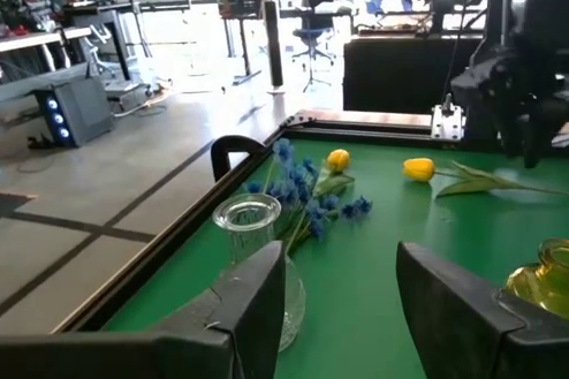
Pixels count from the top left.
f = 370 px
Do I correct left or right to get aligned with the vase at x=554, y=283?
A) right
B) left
A)
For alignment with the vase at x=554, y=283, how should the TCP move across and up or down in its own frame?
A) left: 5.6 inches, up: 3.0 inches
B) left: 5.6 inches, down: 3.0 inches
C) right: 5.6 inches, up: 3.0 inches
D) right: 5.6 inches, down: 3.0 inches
D)
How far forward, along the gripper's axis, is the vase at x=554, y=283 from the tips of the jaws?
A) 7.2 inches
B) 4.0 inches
B)
